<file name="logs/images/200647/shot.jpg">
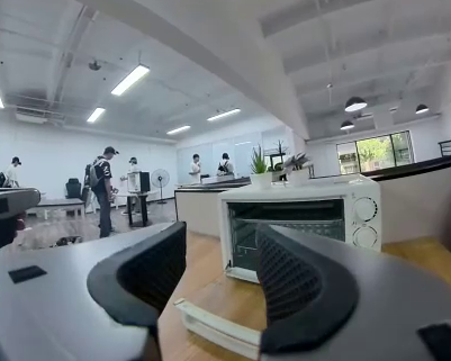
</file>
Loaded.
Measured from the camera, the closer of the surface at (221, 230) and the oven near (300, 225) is the oven near (300, 225).
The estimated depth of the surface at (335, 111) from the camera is 4.81 metres.
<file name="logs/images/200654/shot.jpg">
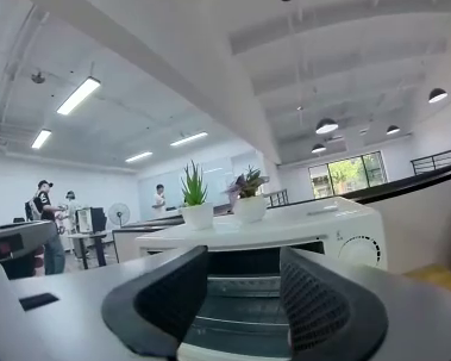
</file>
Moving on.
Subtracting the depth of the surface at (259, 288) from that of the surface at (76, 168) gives 4.18 metres.
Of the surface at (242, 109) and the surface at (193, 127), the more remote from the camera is the surface at (193, 127).
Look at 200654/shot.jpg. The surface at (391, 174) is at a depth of 4.21 metres.
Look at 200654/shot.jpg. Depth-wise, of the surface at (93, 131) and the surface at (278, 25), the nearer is the surface at (278, 25).
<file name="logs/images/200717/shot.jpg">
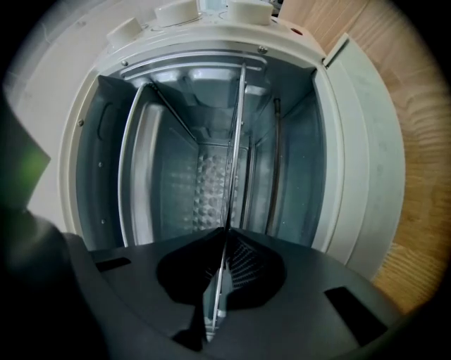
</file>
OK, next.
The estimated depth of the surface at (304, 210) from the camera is 0.09 metres.
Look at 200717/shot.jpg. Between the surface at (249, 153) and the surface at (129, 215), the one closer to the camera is the surface at (129, 215).
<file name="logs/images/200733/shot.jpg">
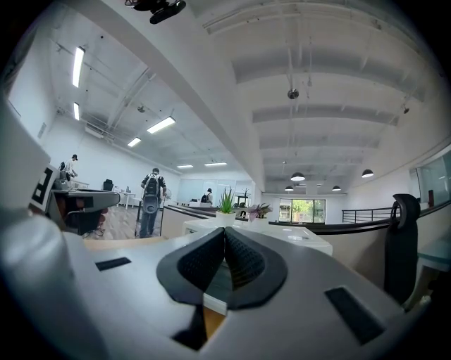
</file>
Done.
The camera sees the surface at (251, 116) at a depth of 2.95 metres.
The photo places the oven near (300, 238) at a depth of 0.22 metres.
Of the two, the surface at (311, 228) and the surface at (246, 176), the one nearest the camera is the surface at (311, 228).
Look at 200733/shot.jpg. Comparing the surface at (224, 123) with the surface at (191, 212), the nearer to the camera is the surface at (191, 212).
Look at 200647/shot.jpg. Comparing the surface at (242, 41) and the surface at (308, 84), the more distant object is the surface at (308, 84).
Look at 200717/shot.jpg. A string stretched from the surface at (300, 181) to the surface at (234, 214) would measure 0.21 metres.
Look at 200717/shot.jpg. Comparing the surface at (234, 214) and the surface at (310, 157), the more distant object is the surface at (234, 214).
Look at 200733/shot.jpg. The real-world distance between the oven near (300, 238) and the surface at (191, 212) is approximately 0.65 metres.
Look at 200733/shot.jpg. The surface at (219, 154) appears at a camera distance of 5.29 metres.
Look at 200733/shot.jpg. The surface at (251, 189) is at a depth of 4.82 metres.
